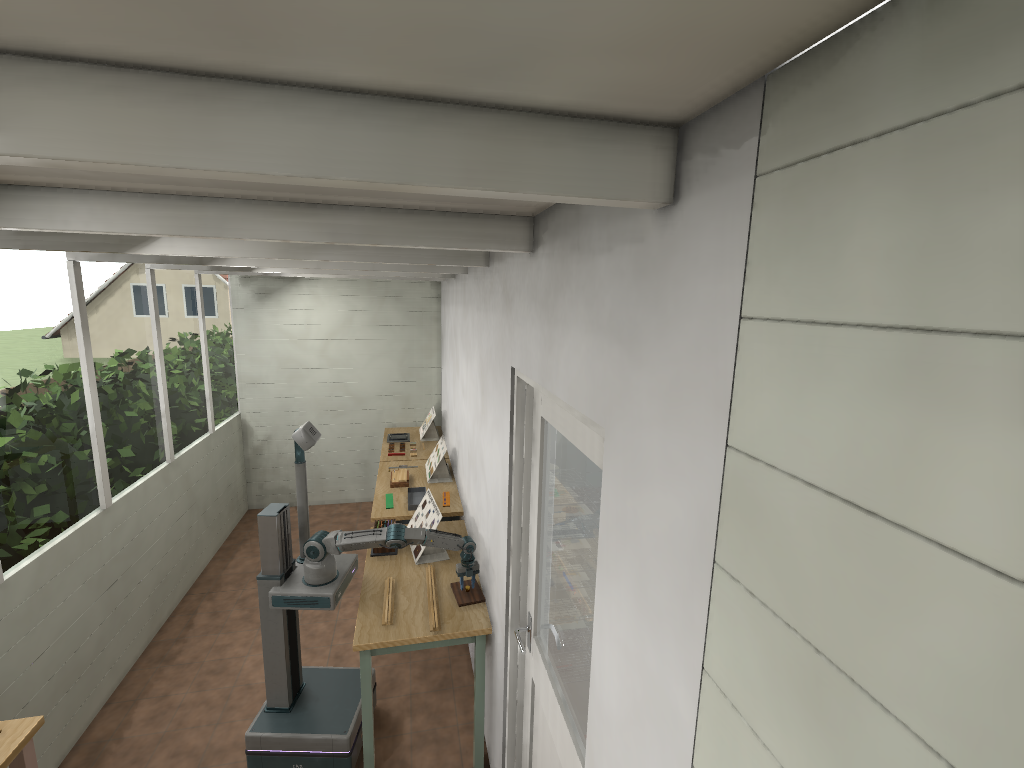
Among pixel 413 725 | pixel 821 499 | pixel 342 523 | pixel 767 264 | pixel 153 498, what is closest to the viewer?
pixel 821 499

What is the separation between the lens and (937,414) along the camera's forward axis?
340mm

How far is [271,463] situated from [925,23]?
18.233 ft

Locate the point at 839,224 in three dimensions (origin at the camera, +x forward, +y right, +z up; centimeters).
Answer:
(41.4, 28.4, 13.8)

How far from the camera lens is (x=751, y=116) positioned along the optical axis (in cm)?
51.6

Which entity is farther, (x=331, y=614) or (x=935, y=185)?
(x=331, y=614)

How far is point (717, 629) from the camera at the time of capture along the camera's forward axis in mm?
587

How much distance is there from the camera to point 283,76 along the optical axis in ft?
1.72

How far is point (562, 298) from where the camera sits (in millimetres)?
1149

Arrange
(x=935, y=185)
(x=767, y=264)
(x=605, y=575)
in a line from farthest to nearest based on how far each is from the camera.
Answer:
1. (x=605, y=575)
2. (x=767, y=264)
3. (x=935, y=185)

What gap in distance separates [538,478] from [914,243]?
141.3cm

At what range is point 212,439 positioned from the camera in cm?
415.1

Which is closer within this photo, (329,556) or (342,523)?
(329,556)

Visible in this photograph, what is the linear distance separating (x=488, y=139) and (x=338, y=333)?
4.67m

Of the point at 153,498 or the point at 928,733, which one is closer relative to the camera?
the point at 928,733

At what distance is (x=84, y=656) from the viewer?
2.48 m

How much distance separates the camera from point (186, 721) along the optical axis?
2547 mm

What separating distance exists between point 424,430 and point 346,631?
1990 millimetres

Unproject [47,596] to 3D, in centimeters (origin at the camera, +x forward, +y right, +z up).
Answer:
(223.7, -217.7, -99.6)

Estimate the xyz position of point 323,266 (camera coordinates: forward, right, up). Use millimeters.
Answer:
(2685, -1061, 661)

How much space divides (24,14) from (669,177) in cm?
68.7

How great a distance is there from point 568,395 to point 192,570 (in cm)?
397.4

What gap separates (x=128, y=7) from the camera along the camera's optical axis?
0.40 meters
